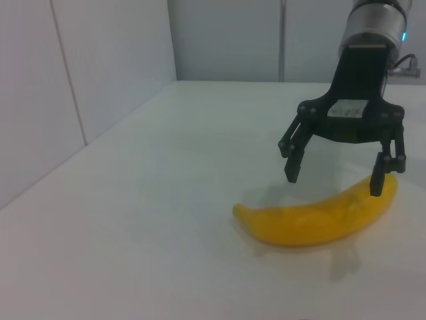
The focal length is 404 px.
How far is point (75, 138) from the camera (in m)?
0.607
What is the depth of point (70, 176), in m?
0.552
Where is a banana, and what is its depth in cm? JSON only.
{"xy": [312, 223], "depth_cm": 38.0}
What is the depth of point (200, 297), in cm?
33.9
